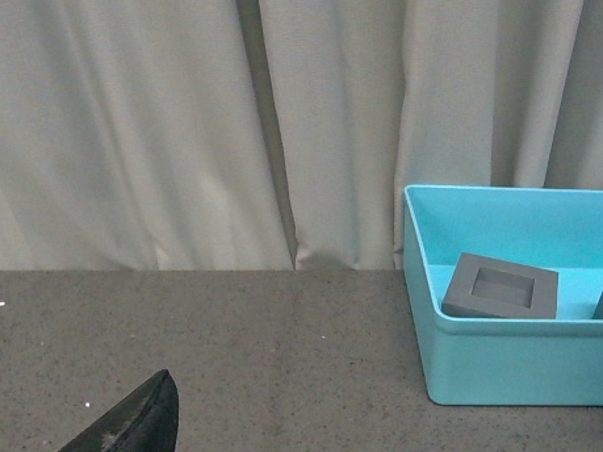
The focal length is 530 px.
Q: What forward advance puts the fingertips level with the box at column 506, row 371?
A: About 251 millimeters, forward only.
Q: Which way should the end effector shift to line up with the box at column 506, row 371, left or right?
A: Right.
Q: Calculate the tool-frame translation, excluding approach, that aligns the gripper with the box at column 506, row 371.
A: Move the gripper 123 millimeters right and 202 millimeters down.
